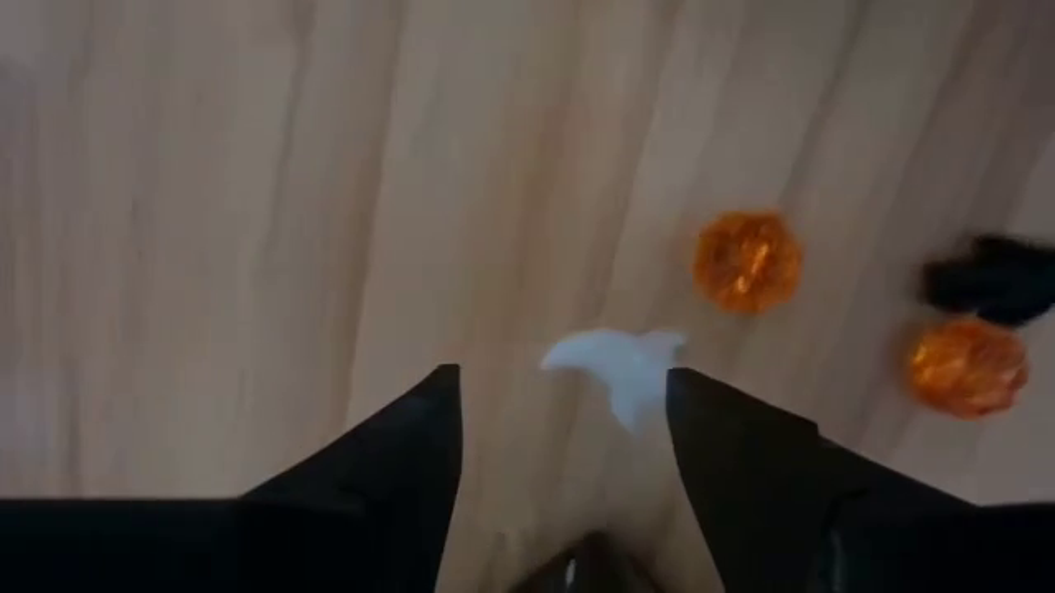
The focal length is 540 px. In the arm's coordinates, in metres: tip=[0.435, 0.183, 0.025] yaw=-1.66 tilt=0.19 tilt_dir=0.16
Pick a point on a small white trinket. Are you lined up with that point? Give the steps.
Small white trinket: at (614, 363)
Spot straight below the gripper: (577, 364)
Gap right in the picture: about 0.009 m
Gap up in the picture: about 0.001 m
Picture right, in the arm's axes = (cos(yaw), sin(yaw)) = (cos(-1.66), sin(-1.66)) = (-0.089, -0.996)
Picture up, in the arm's axes = (-sin(yaw), cos(yaw)) = (0.996, -0.089)
Move = gap right * picture right + gap up * picture up = 0.009 * (-0.089, -0.996) + 0.001 * (0.996, -0.089) = (0.000, -0.009) m
New position = tip + move = (0.435, 0.183) + (0.000, -0.009) = (0.435, 0.174) m
Distance to move = sqrt(0.000^2 + (-0.009)^2) = 0.009 m
Lined up (within 0.02 m)? 0.009 < 0.02, so yes
